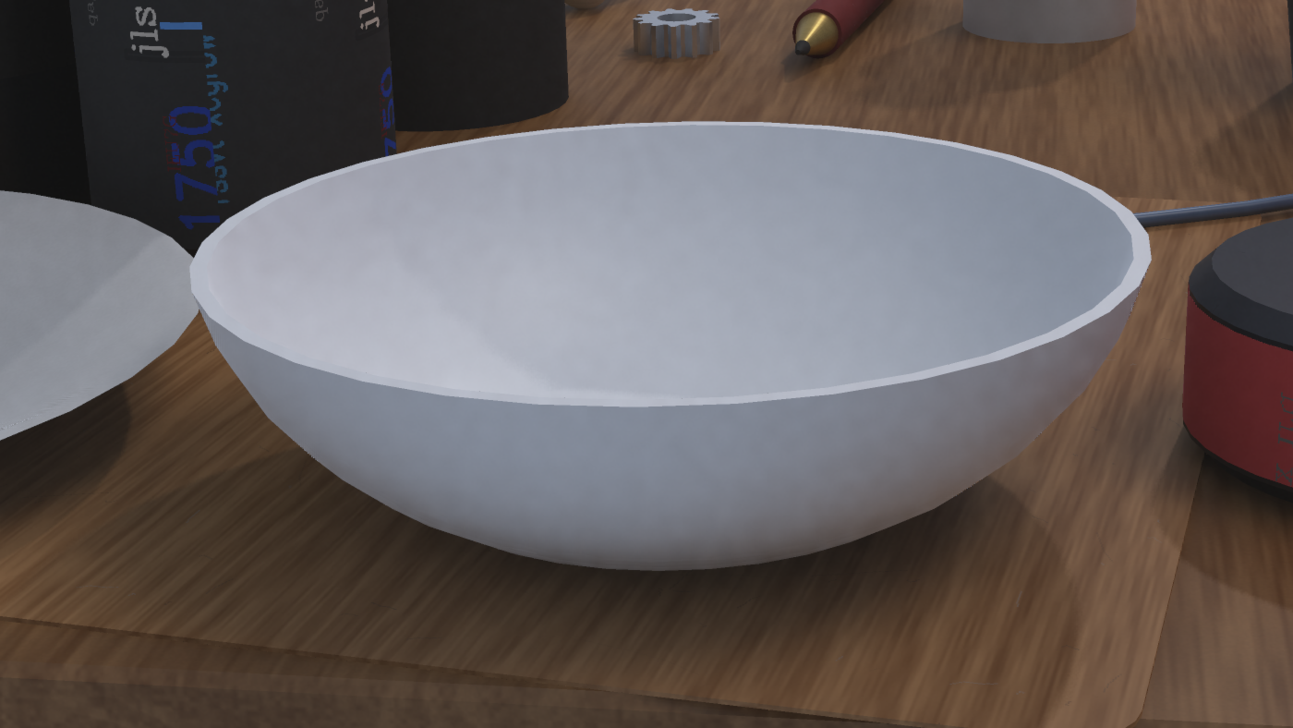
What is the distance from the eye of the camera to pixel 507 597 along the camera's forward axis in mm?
414

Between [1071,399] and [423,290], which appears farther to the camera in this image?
[423,290]

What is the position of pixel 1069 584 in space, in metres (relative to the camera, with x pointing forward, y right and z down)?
(0.413, 0.071, 0.037)

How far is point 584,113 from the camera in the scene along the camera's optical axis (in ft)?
2.404

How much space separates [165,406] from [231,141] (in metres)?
0.095

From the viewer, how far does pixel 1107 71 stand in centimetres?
76.4

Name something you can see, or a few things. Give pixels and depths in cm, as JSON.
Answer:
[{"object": "bowl", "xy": [671, 315], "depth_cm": 50.9}]

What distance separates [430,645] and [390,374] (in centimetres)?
9.1

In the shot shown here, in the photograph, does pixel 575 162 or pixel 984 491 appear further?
pixel 575 162

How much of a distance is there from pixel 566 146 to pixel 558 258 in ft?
0.079

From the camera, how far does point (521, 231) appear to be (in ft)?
1.679

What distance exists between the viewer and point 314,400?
38.8cm

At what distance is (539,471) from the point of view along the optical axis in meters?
0.374

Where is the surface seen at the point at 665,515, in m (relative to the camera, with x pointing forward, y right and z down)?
(0.380, 0.003, 0.023)

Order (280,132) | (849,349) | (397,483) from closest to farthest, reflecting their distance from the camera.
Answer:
(397,483) < (849,349) < (280,132)

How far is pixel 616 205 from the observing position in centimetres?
51.8

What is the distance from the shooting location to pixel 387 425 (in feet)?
1.245

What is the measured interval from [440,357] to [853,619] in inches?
4.78
